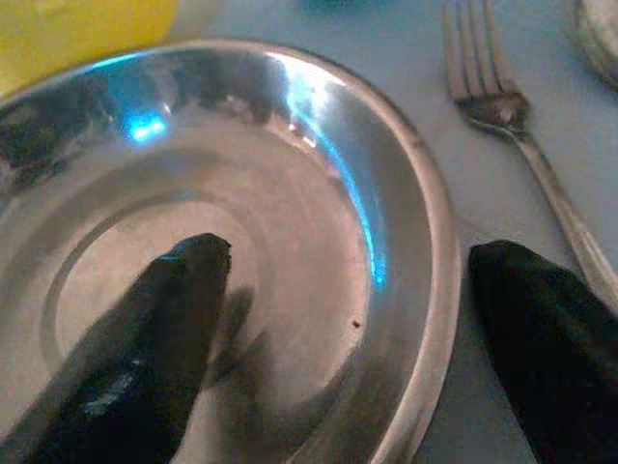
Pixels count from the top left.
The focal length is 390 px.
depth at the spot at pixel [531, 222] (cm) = 10.6
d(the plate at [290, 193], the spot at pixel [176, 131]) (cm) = 5.3
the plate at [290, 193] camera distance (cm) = 12.6
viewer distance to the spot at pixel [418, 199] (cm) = 8.7
